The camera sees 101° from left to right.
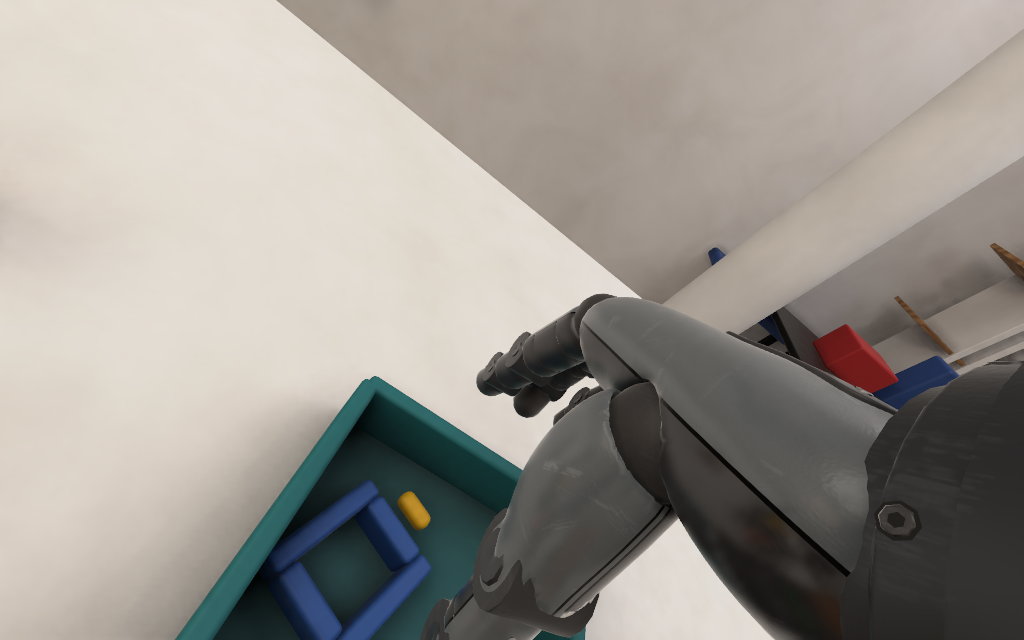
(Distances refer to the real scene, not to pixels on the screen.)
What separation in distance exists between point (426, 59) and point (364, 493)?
238.5 centimetres

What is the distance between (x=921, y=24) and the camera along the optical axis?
1667 millimetres

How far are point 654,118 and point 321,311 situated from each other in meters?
2.17

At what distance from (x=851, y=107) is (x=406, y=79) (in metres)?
2.10

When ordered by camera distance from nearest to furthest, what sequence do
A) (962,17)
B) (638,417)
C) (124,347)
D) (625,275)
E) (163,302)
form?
(638,417) → (124,347) → (163,302) → (962,17) → (625,275)

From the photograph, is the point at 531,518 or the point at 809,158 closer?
the point at 531,518

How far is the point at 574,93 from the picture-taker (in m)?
2.07

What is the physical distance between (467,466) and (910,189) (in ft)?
5.29

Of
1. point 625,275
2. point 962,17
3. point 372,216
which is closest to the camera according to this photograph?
point 372,216

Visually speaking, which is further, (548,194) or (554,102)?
(548,194)

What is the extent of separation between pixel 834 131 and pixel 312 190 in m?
2.38

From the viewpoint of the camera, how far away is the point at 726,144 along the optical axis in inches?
80.85

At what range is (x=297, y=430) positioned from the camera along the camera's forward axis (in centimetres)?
25.0

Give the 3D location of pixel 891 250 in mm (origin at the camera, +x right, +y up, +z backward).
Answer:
(1946, 356, -2168)

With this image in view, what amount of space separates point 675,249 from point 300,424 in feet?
8.04

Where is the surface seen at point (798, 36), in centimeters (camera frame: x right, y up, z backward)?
(119.7, 118.5, -176.7)

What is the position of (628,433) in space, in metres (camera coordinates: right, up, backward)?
(0.023, -0.022, -0.082)

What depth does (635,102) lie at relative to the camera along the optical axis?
203.5 cm

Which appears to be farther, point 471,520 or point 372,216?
point 372,216

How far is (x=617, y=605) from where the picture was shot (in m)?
0.31

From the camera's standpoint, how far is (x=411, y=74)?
2.18m

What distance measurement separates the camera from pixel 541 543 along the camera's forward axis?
0.289 ft

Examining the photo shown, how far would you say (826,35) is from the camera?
68.75 inches
